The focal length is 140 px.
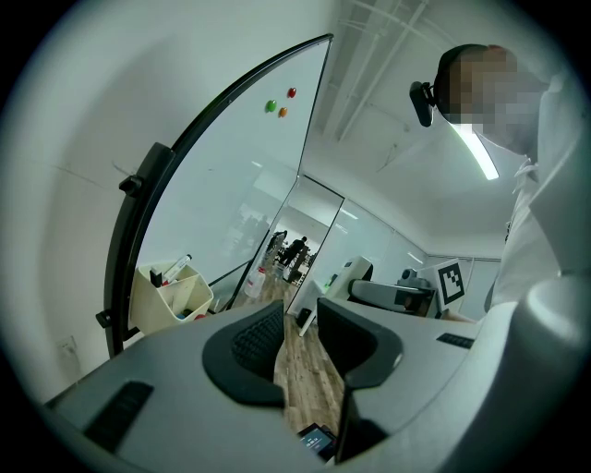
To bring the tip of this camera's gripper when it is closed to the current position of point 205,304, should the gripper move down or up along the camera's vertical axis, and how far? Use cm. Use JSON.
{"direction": "down", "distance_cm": 7.5}

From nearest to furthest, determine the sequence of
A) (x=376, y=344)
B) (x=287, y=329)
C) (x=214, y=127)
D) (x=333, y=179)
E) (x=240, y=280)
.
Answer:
(x=376, y=344)
(x=214, y=127)
(x=240, y=280)
(x=287, y=329)
(x=333, y=179)

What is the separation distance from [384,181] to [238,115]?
2949mm

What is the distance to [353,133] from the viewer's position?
211.4 centimetres

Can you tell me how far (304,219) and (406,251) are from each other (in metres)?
2.242

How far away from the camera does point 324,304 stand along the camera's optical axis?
0.320 feet

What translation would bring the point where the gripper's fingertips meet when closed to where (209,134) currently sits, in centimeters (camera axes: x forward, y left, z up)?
(5.4, 14.0, 20.3)

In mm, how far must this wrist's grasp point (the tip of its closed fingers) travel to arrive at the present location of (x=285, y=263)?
3712

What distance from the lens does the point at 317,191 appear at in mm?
2452

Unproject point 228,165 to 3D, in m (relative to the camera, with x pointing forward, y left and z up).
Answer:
(0.259, 0.142, 0.142)

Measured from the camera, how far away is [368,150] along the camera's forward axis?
2265mm

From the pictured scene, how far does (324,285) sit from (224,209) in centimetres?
217.8

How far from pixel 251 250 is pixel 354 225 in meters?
1.888

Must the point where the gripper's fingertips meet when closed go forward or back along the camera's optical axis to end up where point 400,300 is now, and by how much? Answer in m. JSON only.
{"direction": "forward", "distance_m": 0.038}

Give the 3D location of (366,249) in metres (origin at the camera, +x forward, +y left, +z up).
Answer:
(2.306, -1.226, -0.290)

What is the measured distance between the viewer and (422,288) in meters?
0.152

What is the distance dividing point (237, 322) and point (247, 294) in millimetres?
2335

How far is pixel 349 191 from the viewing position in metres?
2.366

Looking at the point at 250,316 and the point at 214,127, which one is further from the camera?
the point at 214,127

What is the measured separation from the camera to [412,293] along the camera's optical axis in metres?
0.146

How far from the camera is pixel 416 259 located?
2.342 metres

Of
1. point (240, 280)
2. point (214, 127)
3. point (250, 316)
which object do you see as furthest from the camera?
point (240, 280)

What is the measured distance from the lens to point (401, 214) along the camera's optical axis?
238.4cm

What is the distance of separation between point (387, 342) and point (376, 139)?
2947 millimetres

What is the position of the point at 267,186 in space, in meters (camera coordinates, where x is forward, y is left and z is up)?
(0.587, 0.128, 0.207)

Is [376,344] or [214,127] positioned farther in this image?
[214,127]

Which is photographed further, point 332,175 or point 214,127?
point 332,175
